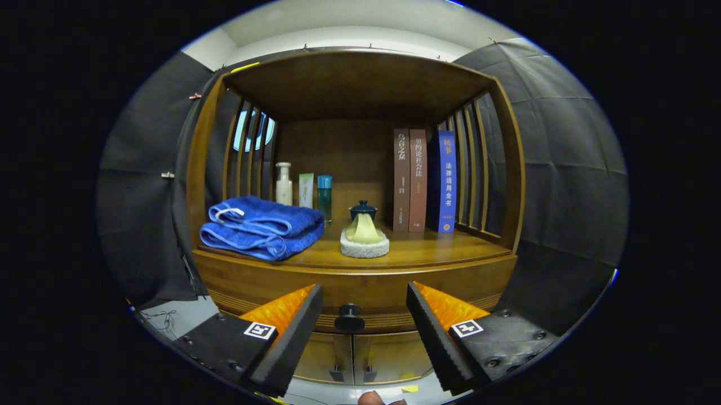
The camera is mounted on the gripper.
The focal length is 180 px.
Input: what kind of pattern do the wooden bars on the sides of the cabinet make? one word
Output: stripes
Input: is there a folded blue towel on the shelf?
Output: yes, on the left
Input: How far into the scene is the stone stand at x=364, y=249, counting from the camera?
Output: 240 millimetres
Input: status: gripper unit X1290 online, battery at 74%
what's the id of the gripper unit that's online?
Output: the gripper unit is X1290.
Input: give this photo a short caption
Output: gripper facing a wooden cabinet shelf
